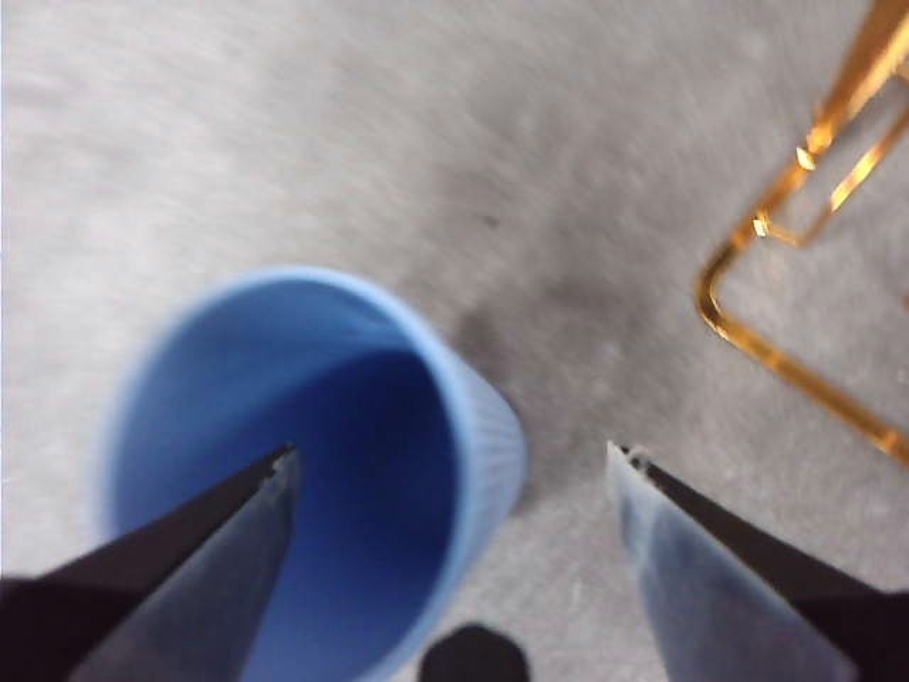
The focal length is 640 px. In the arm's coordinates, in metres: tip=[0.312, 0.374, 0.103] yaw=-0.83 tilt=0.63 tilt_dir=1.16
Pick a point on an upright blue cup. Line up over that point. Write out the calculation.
Upright blue cup: at (372, 476)
Spot straight below the gripper: (502, 464)
Gap right in the picture: about -0.054 m
Gap up in the picture: about -0.005 m
Picture right, in the arm's axes = (cos(yaw), sin(yaw)) = (cos(-0.83), sin(-0.83)) = (0.675, -0.738)
Picture up, in the arm's axes = (-sin(yaw), cos(yaw)) = (0.738, 0.675)
Move = gap right * picture right + gap up * picture up = -0.054 * (0.675, -0.738) + (-0.005) * (0.738, 0.675) = (-0.040, 0.036) m
Target = tip + move = (0.312, 0.374) + (-0.040, 0.036) = (0.272, 0.410) m
Distance to move = sqrt((-0.040)^2 + 0.036^2) = 0.054 m
Lined up before moving (within 0.02 m)? 0.054 >= 0.02, so no
